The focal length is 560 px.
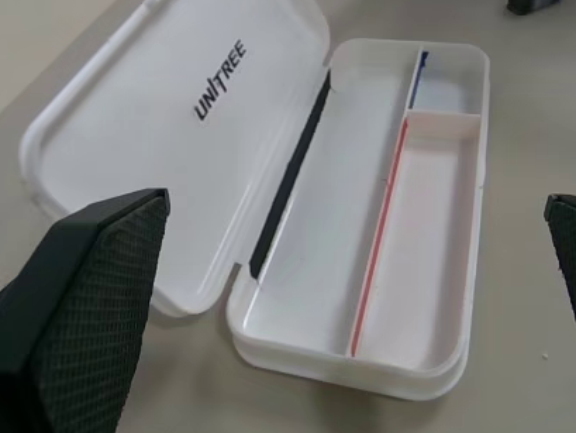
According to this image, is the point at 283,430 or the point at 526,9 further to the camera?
the point at 526,9

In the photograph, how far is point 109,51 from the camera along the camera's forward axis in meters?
0.185

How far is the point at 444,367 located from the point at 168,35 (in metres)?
0.156

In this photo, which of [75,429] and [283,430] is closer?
[75,429]

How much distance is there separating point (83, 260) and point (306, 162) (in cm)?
20.6

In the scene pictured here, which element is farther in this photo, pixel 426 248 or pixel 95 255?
pixel 426 248

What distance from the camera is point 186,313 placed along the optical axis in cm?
21.0

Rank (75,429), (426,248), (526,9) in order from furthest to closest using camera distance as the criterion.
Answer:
(526,9), (426,248), (75,429)

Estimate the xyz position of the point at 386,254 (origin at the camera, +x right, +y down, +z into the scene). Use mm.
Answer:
(41, 16, 234)

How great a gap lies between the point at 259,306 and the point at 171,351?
0.038m

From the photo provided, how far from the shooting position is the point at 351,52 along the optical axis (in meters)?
0.300

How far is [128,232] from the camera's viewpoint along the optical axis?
0.085 metres

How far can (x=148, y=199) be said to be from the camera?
9.7cm

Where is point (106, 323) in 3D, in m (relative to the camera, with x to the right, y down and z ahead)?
(-0.024, 0.014, 0.077)

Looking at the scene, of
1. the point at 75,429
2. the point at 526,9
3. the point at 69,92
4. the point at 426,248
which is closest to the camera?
the point at 75,429

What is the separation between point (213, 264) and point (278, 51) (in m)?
0.106

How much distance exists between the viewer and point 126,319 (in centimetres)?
8.4

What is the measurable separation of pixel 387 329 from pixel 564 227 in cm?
12.2

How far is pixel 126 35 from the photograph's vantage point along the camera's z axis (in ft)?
0.620

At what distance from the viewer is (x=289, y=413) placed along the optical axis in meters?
0.200

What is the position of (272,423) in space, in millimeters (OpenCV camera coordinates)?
(-5, 72, 199)

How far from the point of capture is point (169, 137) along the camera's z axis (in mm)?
210

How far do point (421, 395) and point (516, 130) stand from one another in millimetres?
149
